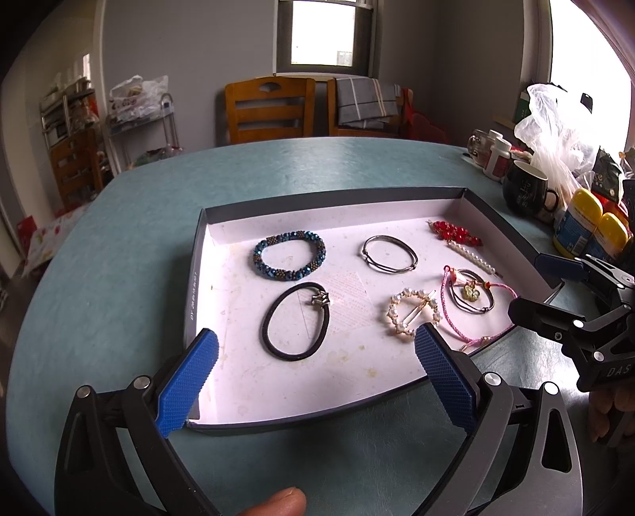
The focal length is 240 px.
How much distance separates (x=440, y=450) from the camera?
9.7cm

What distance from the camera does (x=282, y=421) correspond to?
8.2cm

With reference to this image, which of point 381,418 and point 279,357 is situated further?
point 279,357

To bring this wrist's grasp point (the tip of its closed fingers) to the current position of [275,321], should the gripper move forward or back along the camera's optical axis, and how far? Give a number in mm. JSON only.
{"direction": "forward", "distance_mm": 29}

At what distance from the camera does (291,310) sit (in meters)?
0.167

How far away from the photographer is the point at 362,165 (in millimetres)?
379

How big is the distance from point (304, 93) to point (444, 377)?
118.8 centimetres

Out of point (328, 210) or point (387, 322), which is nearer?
point (387, 322)

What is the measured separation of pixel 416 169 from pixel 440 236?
0.211m

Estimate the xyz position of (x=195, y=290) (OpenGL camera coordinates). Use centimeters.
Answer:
(-7.6, -1.8, -13.8)

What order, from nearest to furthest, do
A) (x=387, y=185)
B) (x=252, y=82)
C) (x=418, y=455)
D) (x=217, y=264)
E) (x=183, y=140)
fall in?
(x=418, y=455)
(x=217, y=264)
(x=387, y=185)
(x=252, y=82)
(x=183, y=140)

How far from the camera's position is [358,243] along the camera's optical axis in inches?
8.82

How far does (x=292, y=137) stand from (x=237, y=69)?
1.523ft

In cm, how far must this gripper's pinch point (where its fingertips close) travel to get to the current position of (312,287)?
5.4

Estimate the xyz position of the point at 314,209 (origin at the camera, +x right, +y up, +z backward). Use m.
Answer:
(-0.002, 0.049, -0.222)

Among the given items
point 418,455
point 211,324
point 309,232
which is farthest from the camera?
point 309,232

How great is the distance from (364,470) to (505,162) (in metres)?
0.567

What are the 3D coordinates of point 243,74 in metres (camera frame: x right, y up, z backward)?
(-0.354, 0.902, -0.880)

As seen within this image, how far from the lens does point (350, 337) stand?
0.153 m

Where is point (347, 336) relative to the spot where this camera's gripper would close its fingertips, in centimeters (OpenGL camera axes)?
(1.9, -1.4, -2.3)

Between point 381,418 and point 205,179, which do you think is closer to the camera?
point 381,418

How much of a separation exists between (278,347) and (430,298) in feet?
0.377

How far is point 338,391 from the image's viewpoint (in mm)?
127

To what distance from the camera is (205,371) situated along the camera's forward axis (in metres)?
0.091

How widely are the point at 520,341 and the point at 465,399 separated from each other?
151mm

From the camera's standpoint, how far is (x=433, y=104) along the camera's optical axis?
108.3 centimetres

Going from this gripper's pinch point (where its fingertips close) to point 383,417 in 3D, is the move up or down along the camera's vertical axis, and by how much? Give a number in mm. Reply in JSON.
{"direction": "down", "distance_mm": 54}
